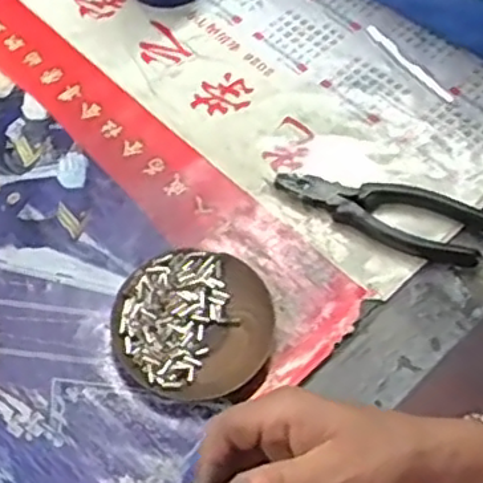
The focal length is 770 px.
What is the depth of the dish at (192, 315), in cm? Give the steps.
Endpoints: (110, 325), (275, 325)
Actual size ≈ 12.2 cm
Apparent size = 275 - 110 = 165 px
Depth = focal length * actual size / apparent size = 770 * 12.2 / 165 = 56.9 cm
